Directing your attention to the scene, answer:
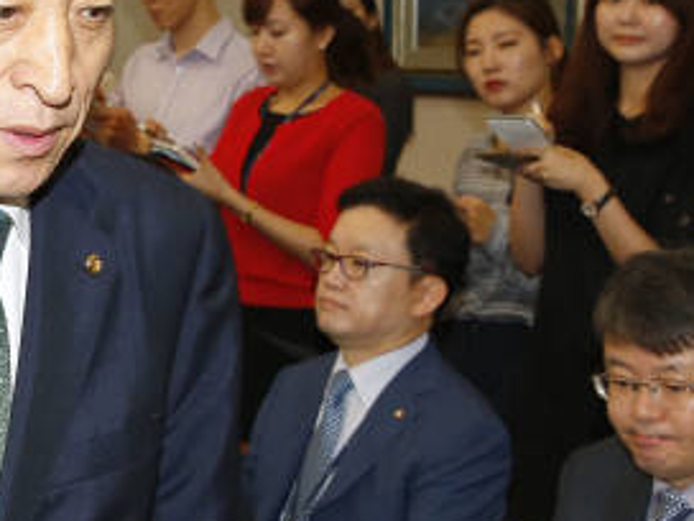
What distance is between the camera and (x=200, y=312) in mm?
1342

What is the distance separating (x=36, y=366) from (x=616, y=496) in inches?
54.2

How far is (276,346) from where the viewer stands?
404cm

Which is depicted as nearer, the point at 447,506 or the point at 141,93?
the point at 447,506

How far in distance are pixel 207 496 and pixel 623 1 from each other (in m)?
2.12

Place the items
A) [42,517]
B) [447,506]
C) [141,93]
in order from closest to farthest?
1. [42,517]
2. [447,506]
3. [141,93]

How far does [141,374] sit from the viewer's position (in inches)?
49.9

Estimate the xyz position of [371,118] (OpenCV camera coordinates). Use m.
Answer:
(0.05, -0.31, 4.02)

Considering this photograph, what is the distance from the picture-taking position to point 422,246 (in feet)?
10.4

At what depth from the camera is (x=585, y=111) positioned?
3.38 metres

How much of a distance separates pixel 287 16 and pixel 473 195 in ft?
2.06

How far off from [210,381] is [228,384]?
0.6 inches

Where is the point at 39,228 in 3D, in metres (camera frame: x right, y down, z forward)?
(-0.22, -0.02, 1.28)

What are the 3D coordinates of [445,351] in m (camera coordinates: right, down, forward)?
(0.22, 0.21, 4.22)

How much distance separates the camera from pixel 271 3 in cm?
404

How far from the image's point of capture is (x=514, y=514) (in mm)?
3610

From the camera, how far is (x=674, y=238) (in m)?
3.22

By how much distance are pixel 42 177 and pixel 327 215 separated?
278 centimetres

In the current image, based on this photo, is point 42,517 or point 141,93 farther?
point 141,93

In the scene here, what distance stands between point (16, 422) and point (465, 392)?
184 cm

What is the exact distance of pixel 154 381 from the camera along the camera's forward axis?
128 centimetres

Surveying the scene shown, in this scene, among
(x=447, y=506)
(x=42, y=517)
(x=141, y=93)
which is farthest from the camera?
(x=141, y=93)
